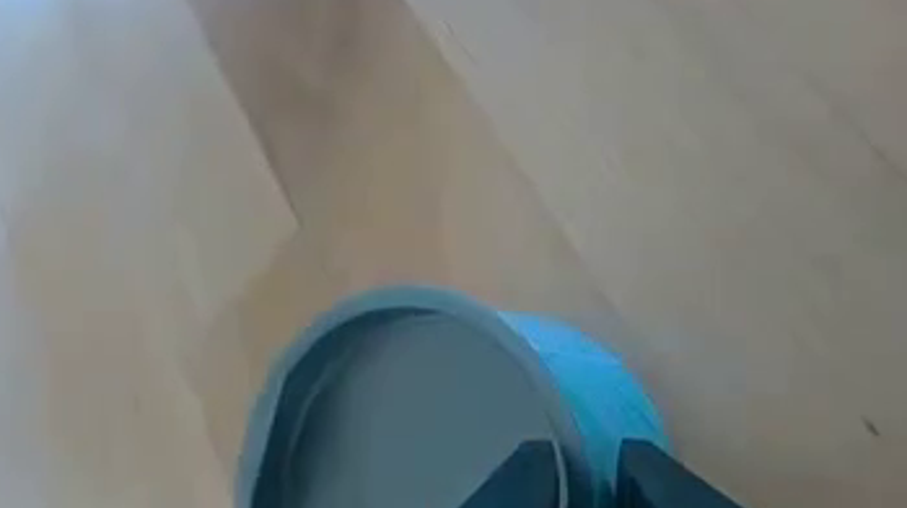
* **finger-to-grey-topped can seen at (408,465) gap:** 2.8 centimetres
